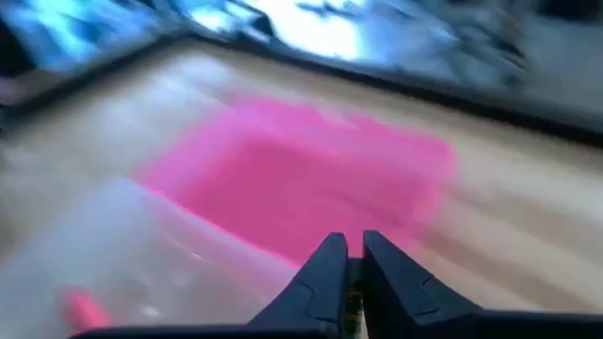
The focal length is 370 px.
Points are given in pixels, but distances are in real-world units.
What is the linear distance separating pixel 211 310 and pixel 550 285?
0.651 ft

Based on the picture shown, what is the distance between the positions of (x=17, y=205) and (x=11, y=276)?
0.344 ft

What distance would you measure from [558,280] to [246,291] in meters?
0.183

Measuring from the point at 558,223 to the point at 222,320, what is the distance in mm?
218

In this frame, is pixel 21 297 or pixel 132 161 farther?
pixel 132 161

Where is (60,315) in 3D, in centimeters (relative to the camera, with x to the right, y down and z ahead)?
(-16.5, 10.0, 24.9)

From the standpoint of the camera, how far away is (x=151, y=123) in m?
0.448

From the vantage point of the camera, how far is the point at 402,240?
0.762 feet

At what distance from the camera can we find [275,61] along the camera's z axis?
1.686ft

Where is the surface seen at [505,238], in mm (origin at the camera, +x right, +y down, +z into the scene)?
(128, 43, 222)

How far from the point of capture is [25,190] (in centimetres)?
38.6

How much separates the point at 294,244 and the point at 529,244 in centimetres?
14.8

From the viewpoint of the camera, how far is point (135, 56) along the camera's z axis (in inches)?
24.07

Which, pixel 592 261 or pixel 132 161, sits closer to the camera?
pixel 592 261

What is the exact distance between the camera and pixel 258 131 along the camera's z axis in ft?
1.195

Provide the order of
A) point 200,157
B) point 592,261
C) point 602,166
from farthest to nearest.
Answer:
point 200,157
point 602,166
point 592,261

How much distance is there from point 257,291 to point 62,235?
19.8 centimetres

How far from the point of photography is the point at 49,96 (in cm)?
54.0

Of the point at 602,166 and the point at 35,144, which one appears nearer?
the point at 602,166

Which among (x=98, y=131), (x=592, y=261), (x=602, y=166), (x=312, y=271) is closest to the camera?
(x=312, y=271)

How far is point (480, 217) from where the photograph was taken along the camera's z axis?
0.238 meters

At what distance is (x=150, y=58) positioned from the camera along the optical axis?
0.619 meters

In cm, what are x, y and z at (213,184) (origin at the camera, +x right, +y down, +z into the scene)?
(-7.7, 1.3, 32.3)
